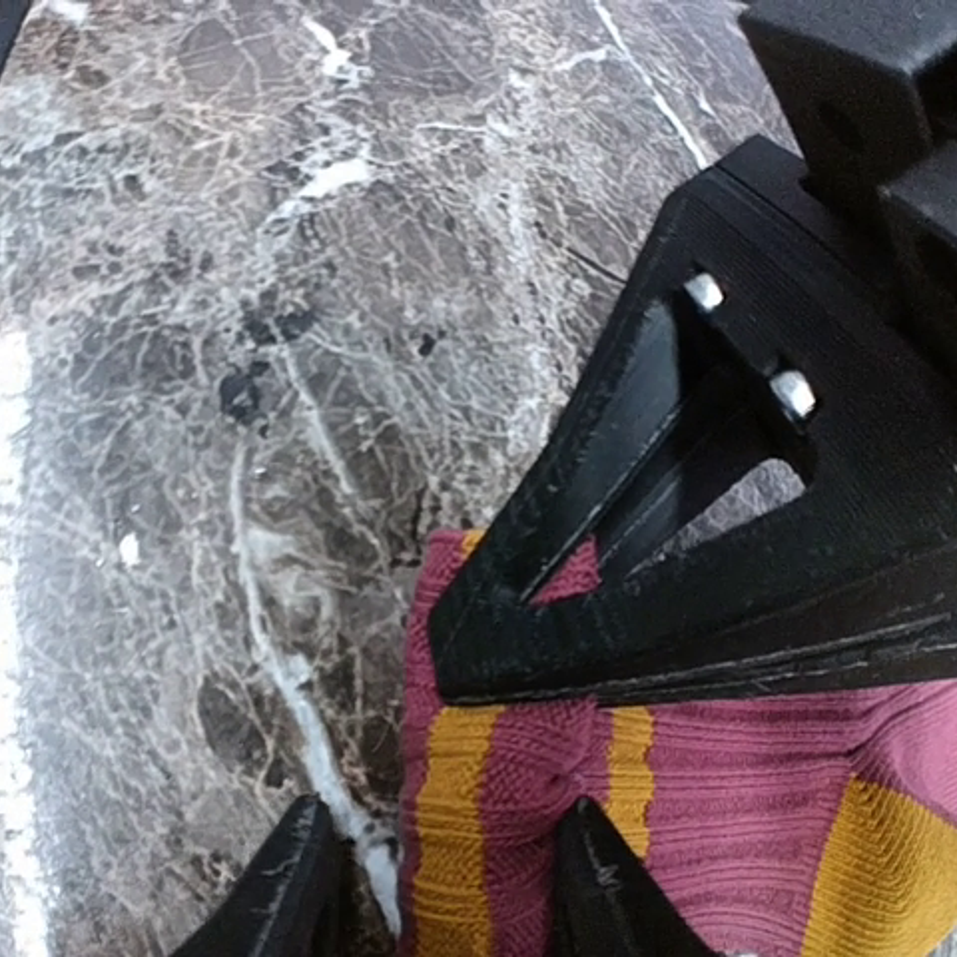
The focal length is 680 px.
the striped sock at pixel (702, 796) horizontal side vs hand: right
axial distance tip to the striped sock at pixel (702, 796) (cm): 1.3
